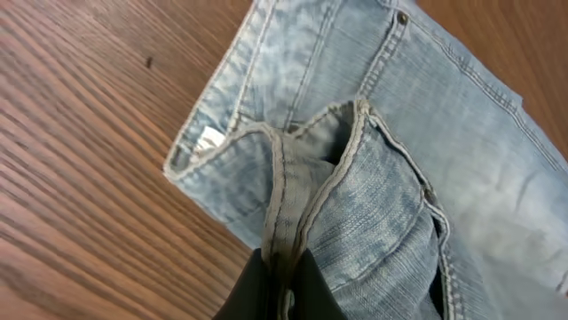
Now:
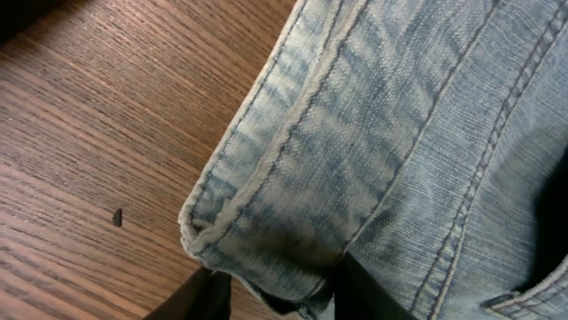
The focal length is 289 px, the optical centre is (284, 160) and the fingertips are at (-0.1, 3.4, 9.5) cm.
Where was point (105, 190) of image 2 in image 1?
[143, 43]
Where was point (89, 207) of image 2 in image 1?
[132, 52]
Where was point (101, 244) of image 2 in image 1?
[136, 78]
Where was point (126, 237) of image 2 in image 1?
[152, 76]
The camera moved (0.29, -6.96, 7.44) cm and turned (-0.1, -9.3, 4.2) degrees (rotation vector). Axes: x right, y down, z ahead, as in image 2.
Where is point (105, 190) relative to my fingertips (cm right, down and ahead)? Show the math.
Match in image 1: (143, 43)
Lens distortion: small
With the camera's turn undone = (143, 43) rotated by (0.1, 9.3, -4.2) degrees = (190, 58)
Disparity in y = 58 − 190 = -132 px
Pixels from centre = 58 − 160 = -102 px
Depth = (focal length × move down − pixels from centre × move ahead) / disparity = (289 × (-6.96) − (-102) × 7.44) / (-132) = (-2011.44 − (-758.88)) / (-132) = -1252.56 / (-132) = 9.5 cm
Right of the camera = (x − centre x) × depth / focal length = (105 − 284) × 9.5 / 289 = -5.9 cm
Down from the camera = (y − centre y) × depth / focal length = (190 − 160) × 9.5 / 289 = 1.0 cm
From the fingertips = (right, down, depth) − fingertips = (-5.9, 1.0, 9.5) − (-0.1, 3.4, 9.5) = (-5.8, -2.4, 0.0) cm
If I closed now, would that point be between the fingertips? no
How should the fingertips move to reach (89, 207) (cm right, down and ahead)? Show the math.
Match in image 1: (132, 52)
Lens distortion: small
With the camera's turn undone = (132, 52) rotated by (0.1, 9.3, -4.2) degrees = (181, 68)
Disparity in y = 68 − 207 = -139 px
Pixels from centre = 68 − 160 = -92 px
Depth = (focal length × move down − pixels from centre × move ahead) / disparity = (289 × (-6.96) − (-92) × 7.44) / (-139) = (-2011.44 − (-684.48)) / (-139) = -1326.96 / (-139) = 9.5 cm
Right of the camera = (x − centre x) × depth / focal length = (89 − 284) × 9.5 / 289 = -6.4 cm
Down from the camera = (y − centre y) × depth / focal length = (207 − 160) × 9.5 / 289 = 1.5 cm
From the fingertips = (right, down, depth) − fingertips = (-6.4, 1.5, 9.5) − (-0.1, 3.4, 9.5) = (-6.3, -1.9, 0.0) cm
If I closed now, would that point be between the fingertips? no
